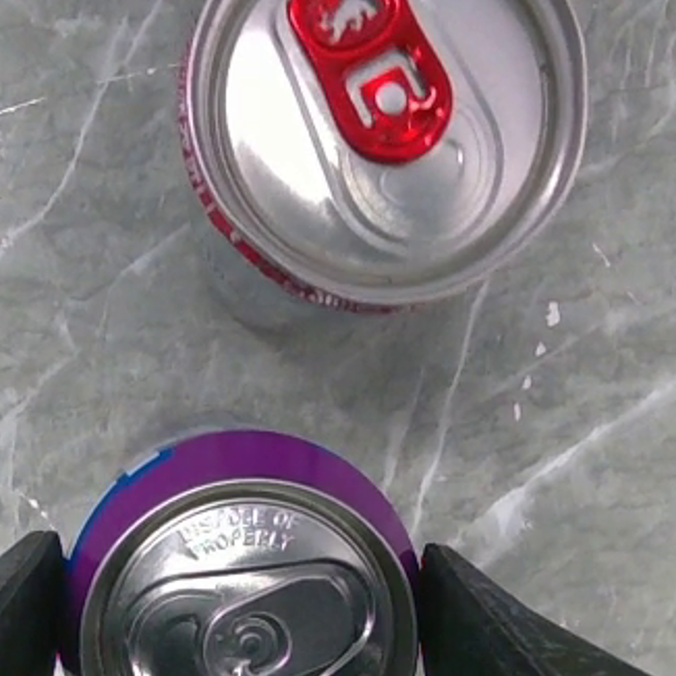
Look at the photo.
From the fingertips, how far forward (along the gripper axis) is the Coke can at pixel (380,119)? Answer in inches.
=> That'd be 0.6 in.
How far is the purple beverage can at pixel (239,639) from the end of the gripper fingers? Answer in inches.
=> The gap is 1.1 in.
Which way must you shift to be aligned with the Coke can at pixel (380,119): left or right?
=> Hmm, right.
